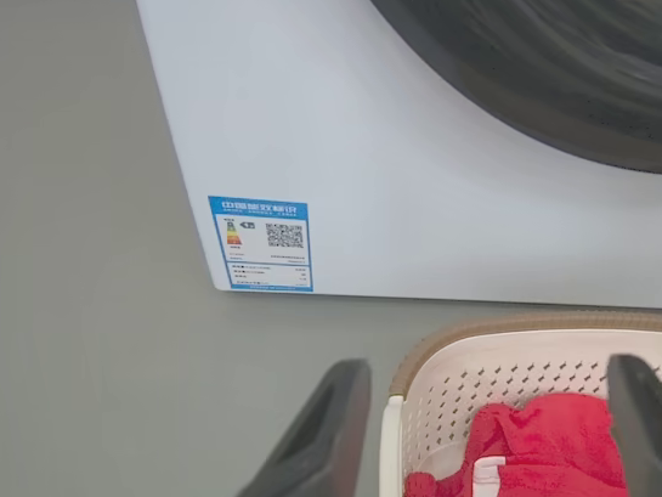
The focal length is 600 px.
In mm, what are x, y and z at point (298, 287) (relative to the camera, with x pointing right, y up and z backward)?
(-26, -33, -525)

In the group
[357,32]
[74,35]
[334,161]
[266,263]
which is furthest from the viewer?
[74,35]

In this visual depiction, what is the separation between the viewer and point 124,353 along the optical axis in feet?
1.718

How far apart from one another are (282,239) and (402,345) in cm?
13.4

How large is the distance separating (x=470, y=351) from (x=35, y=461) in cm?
31.9

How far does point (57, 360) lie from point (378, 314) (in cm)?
24.9

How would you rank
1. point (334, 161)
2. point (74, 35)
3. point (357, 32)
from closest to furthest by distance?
point (357, 32)
point (334, 161)
point (74, 35)

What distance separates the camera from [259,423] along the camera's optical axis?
478 millimetres

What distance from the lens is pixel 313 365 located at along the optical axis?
1.653ft

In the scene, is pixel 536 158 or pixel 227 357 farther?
pixel 227 357

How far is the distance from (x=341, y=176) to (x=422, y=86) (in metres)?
0.092

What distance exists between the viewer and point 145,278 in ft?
1.866

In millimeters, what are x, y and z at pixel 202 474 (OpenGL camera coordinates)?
(-91, -164, -456)

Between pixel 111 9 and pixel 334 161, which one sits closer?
pixel 334 161

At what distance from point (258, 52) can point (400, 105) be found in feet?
0.271

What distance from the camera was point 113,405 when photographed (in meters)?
0.496

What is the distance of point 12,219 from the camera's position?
617mm

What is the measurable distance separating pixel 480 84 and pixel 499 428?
0.761 ft

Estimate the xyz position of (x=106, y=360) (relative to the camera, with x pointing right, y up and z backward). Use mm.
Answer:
(-171, -89, -520)

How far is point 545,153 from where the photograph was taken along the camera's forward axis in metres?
0.379

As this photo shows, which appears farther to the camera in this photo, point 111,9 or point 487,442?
point 111,9

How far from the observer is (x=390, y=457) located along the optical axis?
0.308 metres

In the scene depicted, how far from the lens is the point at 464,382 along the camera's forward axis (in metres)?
0.392
